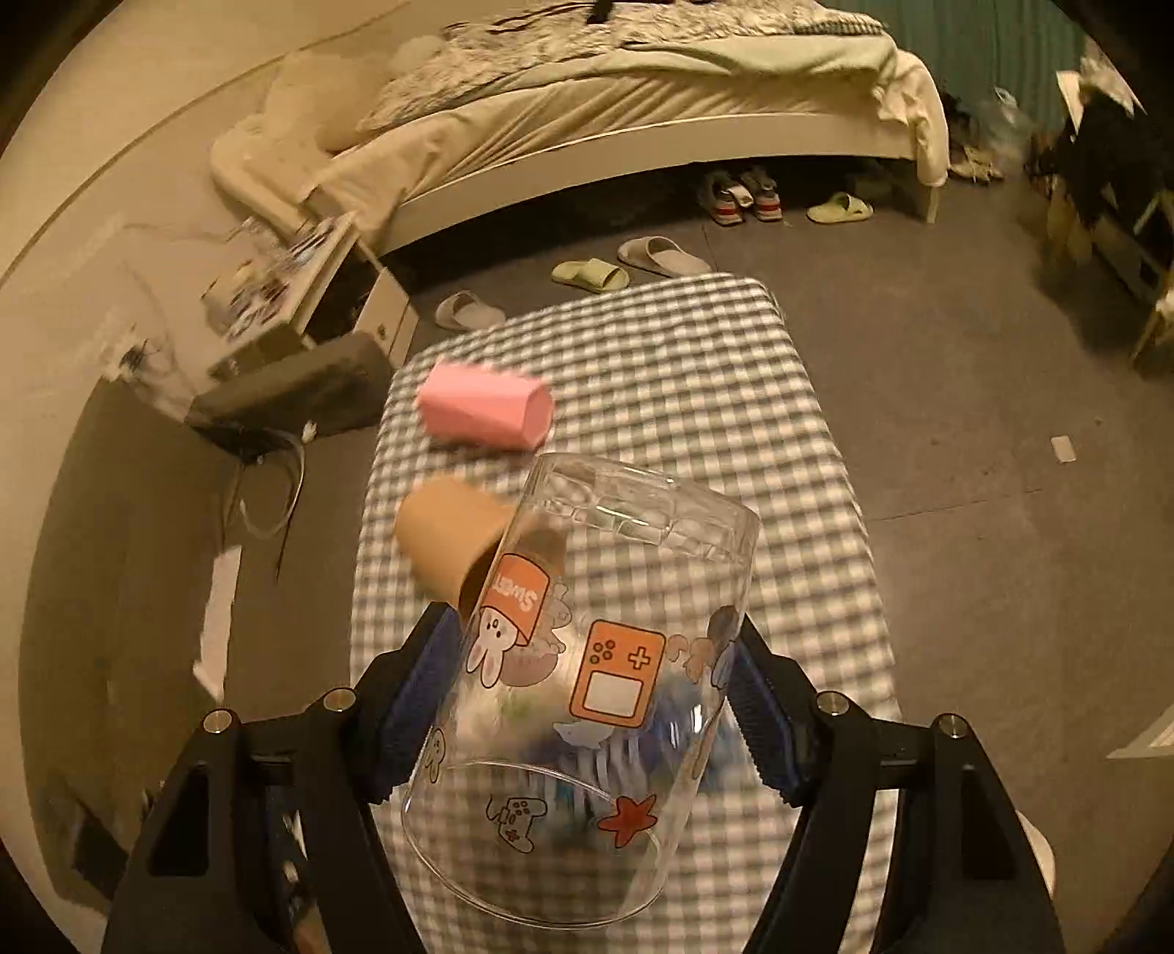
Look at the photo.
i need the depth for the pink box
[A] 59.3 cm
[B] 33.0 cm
B
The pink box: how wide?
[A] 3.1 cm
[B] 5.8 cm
B
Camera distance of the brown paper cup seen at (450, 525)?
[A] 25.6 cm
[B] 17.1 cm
A
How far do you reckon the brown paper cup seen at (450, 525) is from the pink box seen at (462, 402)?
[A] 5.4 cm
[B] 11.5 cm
B
